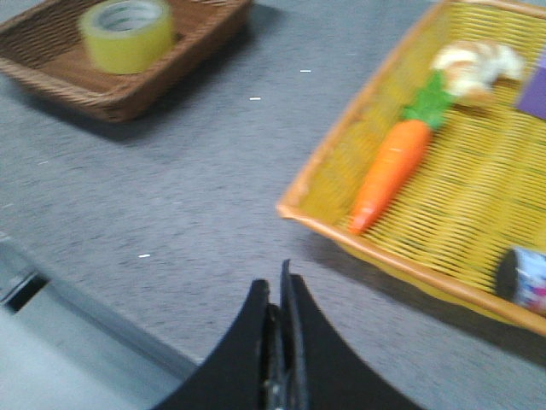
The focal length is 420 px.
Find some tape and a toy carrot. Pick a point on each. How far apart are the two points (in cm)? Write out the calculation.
Tape: at (125, 33), depth ≈ 50.0 cm
Toy carrot: at (403, 149), depth ≈ 39.0 cm
Difference in the image plane ≈ 32.9 cm
Depth difference = 50.0 − 39.0 = 11.0 cm
Straight-line distance = √(difference in the image plane² + depth difference²) = √(32.9² + 11.0²) = 34.7 cm
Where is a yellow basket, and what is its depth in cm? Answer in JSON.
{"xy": [473, 202], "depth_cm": 38.6}
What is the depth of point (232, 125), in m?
0.485
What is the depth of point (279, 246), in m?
0.374
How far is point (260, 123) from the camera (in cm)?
48.6
